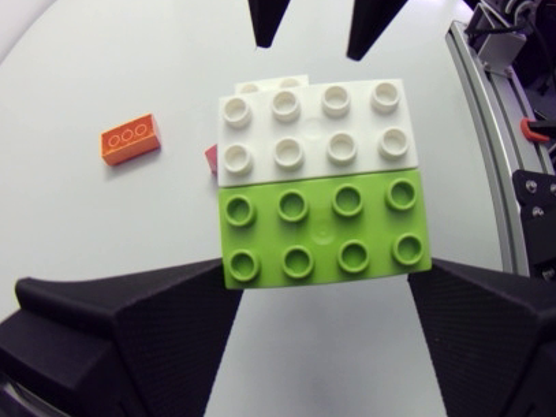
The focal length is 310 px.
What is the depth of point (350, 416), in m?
0.193
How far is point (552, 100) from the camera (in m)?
1.559
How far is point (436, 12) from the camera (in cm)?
48.1
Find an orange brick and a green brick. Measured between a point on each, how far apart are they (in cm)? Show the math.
Orange brick: at (130, 140), depth ≈ 26.4 cm
Green brick: at (301, 222), depth ≈ 9.8 cm
Difference across the image ≈ 19.3 cm
Depth difference = 26.4 − 9.8 = 16.6 cm
Straight-line distance = √(difference across the image² + depth difference²) = √(19.3² + 16.6²) = 25.5 cm
